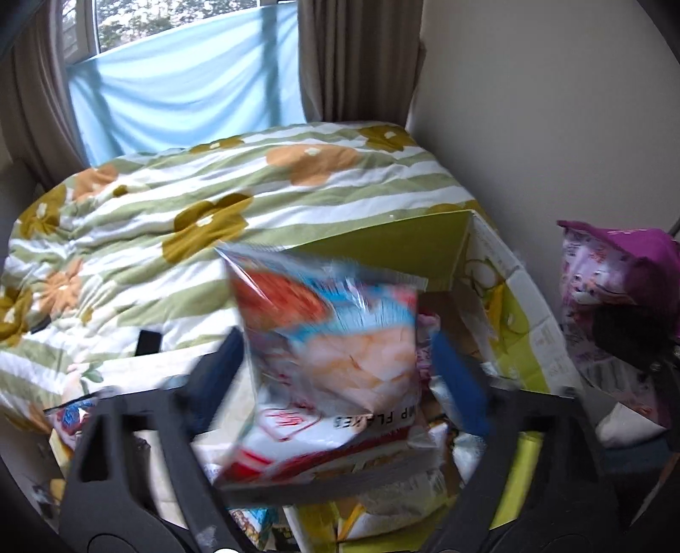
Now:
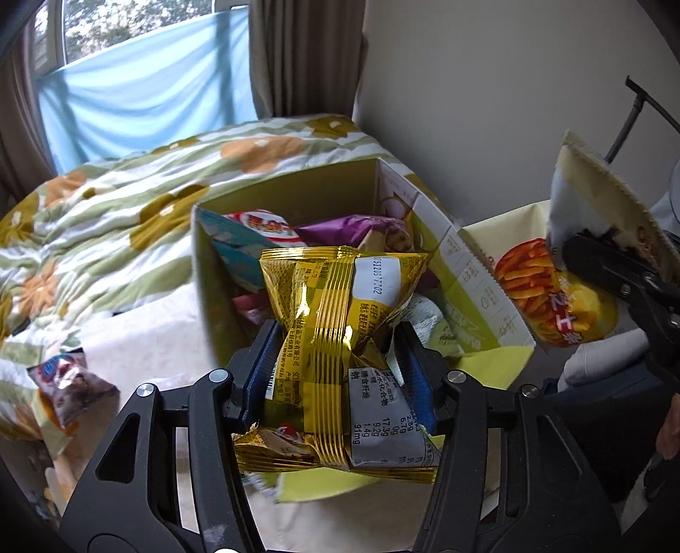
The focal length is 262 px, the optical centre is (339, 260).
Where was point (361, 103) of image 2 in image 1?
[417, 112]
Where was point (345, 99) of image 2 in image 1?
[399, 107]
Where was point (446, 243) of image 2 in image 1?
[540, 331]
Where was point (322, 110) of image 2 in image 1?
[375, 117]
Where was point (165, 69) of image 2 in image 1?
[206, 63]
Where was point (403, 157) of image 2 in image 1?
[464, 180]
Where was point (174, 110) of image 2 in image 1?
[215, 107]
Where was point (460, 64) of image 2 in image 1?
[530, 84]
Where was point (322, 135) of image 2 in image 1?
[377, 146]
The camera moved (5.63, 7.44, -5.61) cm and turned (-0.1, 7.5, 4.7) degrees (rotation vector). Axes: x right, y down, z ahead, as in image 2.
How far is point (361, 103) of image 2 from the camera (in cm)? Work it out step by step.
Match in image 1: (417, 112)
Lens distortion: too large to triangulate
Depth: about 114.6 cm
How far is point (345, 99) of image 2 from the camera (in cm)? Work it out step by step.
Match in image 1: (399, 107)
Lens distortion: too large to triangulate
Depth: about 118.4 cm
